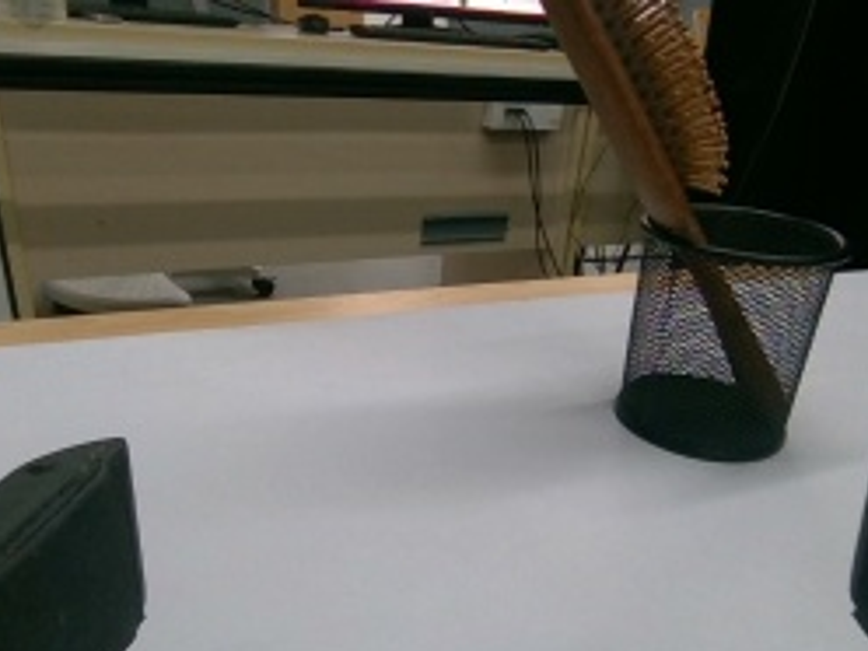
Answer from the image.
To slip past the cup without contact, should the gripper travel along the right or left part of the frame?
Left.
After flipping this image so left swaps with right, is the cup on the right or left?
Left.
